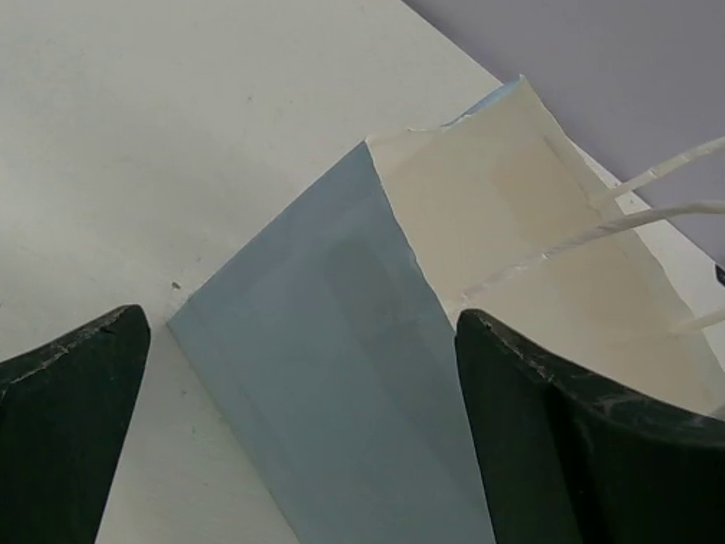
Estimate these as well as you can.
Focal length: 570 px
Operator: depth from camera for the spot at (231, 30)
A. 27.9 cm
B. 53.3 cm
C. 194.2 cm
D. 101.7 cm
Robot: B.
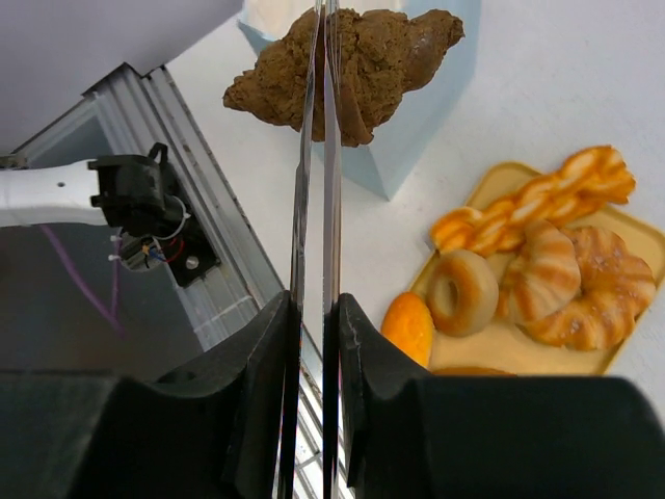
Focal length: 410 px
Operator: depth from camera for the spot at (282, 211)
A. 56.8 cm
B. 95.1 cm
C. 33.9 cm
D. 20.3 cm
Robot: A.
